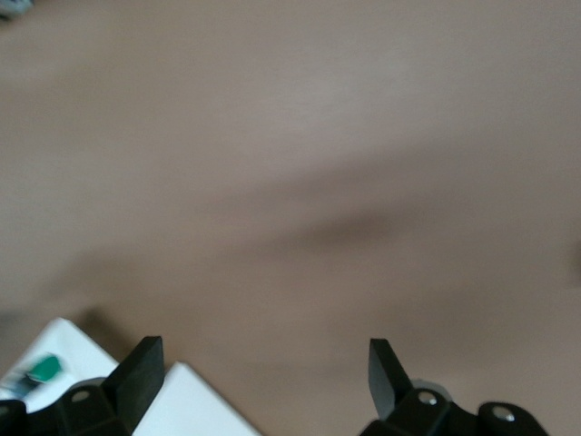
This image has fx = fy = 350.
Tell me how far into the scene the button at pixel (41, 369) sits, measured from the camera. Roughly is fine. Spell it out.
Forty-nine centimetres
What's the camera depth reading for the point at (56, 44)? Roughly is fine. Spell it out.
Forty-nine centimetres
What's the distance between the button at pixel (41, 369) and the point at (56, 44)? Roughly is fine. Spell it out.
Forty-six centimetres
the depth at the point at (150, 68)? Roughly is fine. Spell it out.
Forty-eight centimetres
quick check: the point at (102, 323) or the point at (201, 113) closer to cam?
The point at (201, 113)
